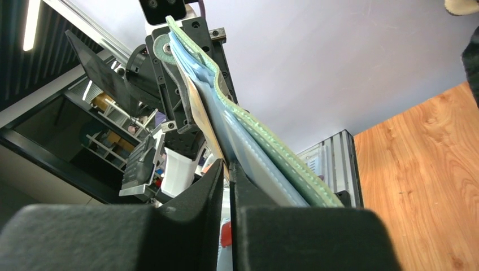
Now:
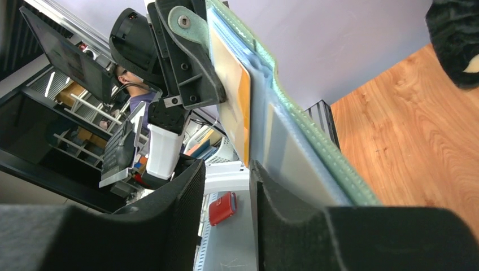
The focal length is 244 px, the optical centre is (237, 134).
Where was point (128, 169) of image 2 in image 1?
[145, 185]
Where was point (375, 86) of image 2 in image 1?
[403, 121]
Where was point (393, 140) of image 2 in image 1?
[419, 184]
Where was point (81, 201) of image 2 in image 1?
[104, 201]
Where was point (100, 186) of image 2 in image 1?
[120, 194]
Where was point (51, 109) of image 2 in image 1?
[86, 112]
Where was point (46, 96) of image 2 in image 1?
[83, 100]
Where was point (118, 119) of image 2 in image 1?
[146, 126]
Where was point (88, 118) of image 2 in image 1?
[118, 123]
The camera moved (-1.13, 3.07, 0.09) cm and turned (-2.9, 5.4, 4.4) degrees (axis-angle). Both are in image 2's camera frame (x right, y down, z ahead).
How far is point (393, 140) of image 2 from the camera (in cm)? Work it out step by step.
Match in image 1: (419, 184)
Lens distortion: small
Corrected for the turn = (419, 184) rotated by (2.9, -5.4, -4.4) degrees = (387, 156)
Parallax in y = 156 - 140 = 16 px
Pixels from centre = 156 - 134 = 22 px
Depth = (focal length * move down - pixels from centre * move ahead) / parallax = (244 * 3.07 - 22 * 0.09) / 16 = (749.08 - 1.98) / 16 = 747.1 / 16 = 46.7 cm
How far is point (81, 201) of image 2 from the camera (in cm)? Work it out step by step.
Match in image 1: (104, 201)
Lens distortion: small
Corrected for the turn = (104, 201) rotated by (2.9, -5.4, -4.4) degrees = (80, 203)
Parallax in y = 203 - 201 = 2 px, too small to triangulate
Depth by eye ~ 353.9 cm
